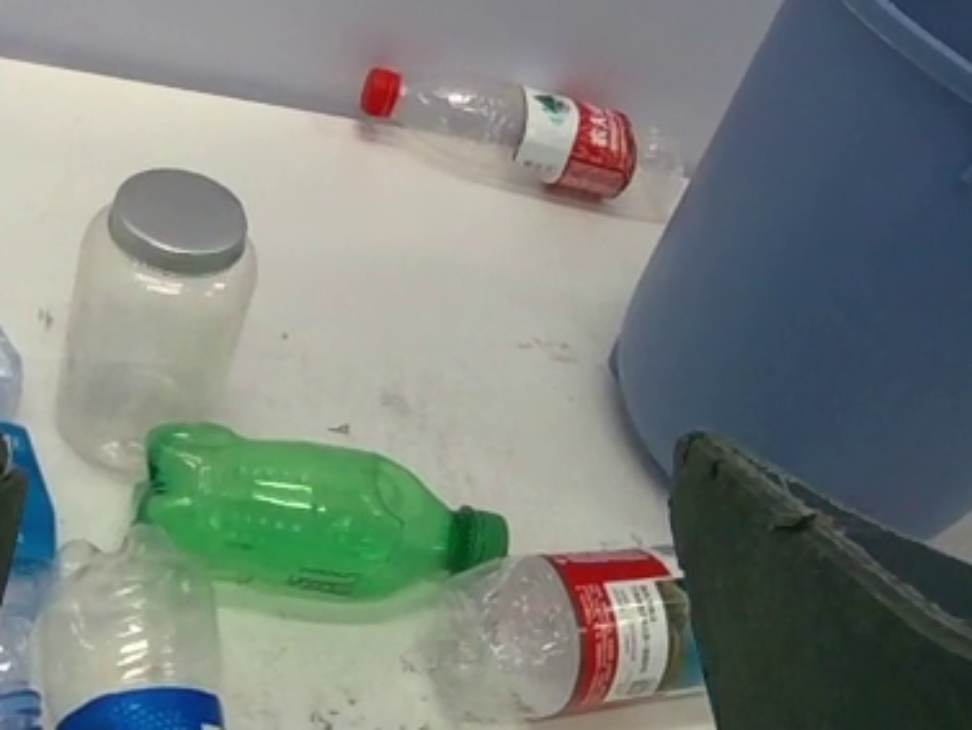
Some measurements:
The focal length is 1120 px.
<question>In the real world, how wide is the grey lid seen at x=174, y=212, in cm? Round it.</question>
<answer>5 centimeters</answer>
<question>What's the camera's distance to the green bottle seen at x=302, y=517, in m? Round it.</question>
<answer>0.45 meters</answer>
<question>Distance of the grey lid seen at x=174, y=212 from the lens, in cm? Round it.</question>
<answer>43 centimeters</answer>
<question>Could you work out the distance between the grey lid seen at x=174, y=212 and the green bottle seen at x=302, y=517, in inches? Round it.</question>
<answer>5 inches</answer>
